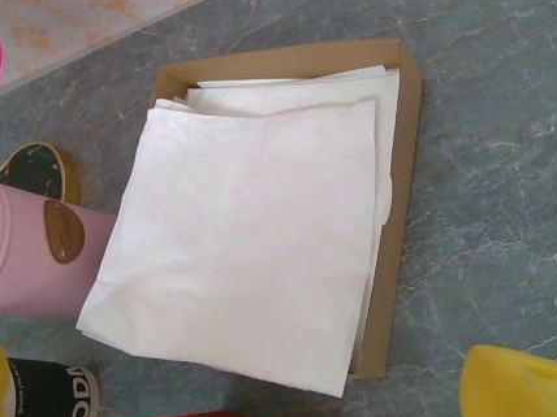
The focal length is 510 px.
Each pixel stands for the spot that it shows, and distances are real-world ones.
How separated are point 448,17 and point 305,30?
119 mm

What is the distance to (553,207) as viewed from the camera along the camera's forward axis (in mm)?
314

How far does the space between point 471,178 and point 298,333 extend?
0.493 feet

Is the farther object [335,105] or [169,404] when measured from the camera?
[169,404]

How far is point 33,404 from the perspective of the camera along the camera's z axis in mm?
389

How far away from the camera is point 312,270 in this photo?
1.114 ft

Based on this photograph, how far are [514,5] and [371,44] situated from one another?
10.5 centimetres

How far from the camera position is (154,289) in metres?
0.38

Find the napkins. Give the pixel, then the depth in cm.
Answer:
(255, 235), 37.1 cm

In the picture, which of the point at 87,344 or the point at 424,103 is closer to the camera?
the point at 424,103

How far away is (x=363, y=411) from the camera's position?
342mm

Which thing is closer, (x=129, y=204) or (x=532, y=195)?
(x=532, y=195)

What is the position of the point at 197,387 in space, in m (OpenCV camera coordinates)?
(-0.065, 0.142, 0.408)

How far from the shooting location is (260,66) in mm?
395

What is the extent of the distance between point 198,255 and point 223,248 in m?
0.02

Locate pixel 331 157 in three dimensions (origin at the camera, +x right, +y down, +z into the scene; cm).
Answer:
(3.7, -3.6, 36.3)

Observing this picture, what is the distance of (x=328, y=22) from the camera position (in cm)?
42.4

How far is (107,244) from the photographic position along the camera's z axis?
442mm
